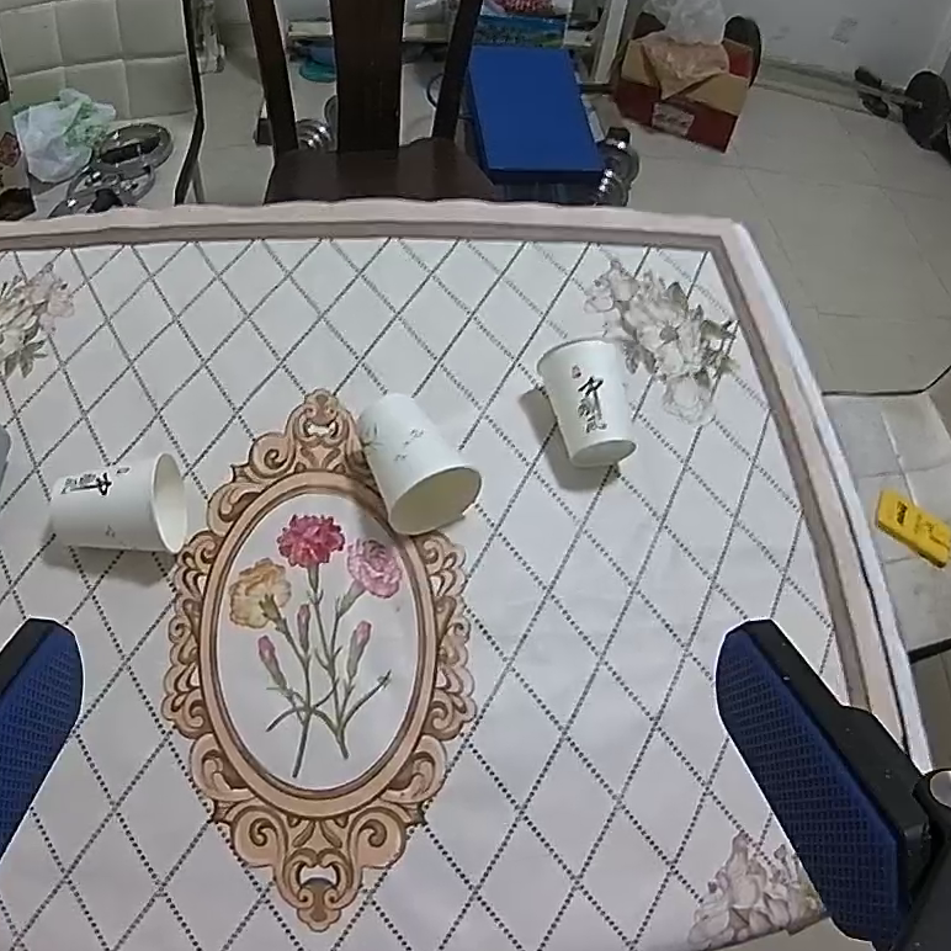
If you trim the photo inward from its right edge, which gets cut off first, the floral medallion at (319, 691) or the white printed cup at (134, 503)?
The floral medallion.
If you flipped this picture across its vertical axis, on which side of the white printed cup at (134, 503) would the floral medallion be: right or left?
Left.
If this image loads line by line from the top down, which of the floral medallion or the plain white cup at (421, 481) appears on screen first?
The plain white cup.
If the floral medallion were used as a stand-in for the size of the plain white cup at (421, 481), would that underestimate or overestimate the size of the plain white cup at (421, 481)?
Overestimate.
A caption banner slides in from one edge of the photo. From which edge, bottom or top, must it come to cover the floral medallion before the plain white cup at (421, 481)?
Bottom.
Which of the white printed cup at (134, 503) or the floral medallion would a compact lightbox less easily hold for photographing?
The floral medallion.
